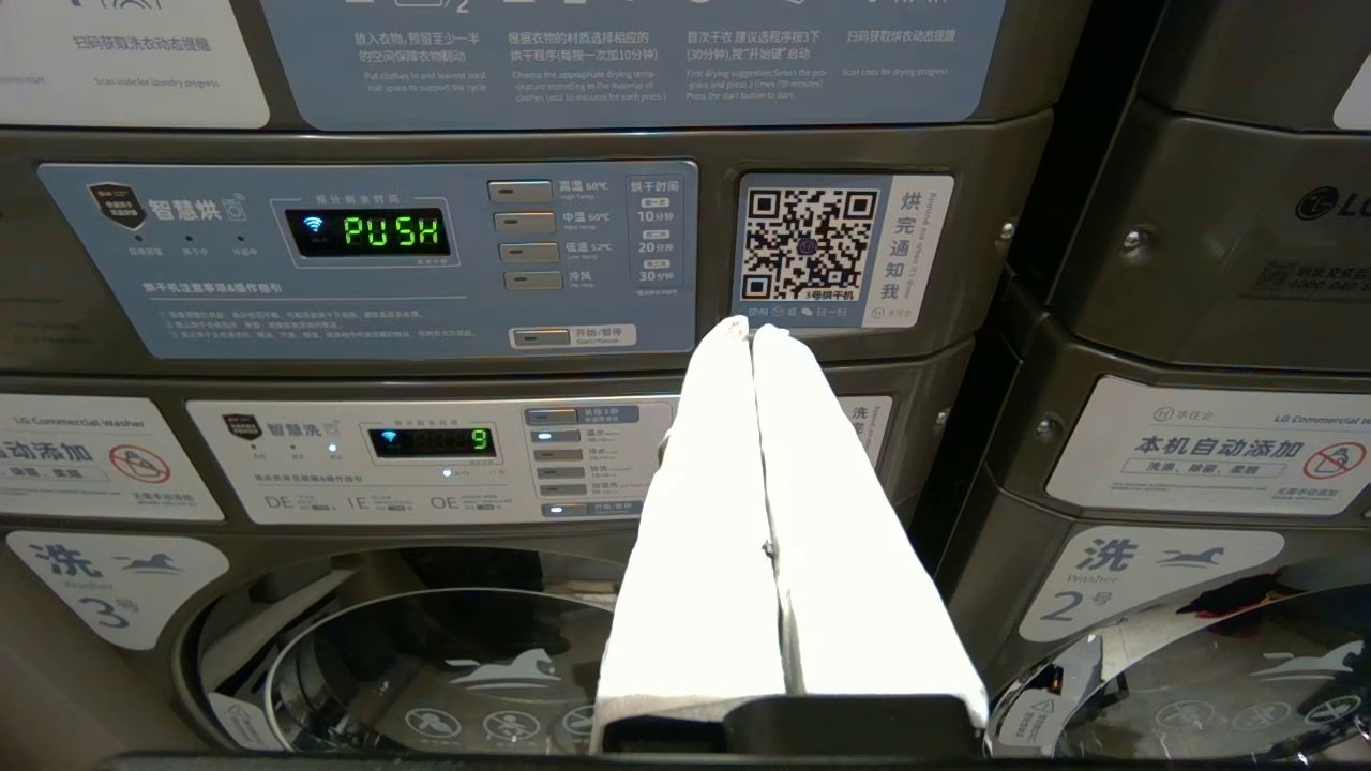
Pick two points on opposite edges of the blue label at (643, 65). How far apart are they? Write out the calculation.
Actual span: about 28.0 cm
Opposite edges: (284, 65), (988, 65)
Span in pixels = 988 - 284 = 704 px
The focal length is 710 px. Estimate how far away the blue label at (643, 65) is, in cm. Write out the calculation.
Distance = focal length * actual span / span in pixels = 710 * 28.0 / 704 = 28.2 cm
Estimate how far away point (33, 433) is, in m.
0.407
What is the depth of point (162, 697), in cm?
61.9
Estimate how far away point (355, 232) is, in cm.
31.7
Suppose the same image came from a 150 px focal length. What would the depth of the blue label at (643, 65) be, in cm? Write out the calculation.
Distance = focal length * actual span / span in pixels = 150 * 28.0 / 704 = 6.0 cm
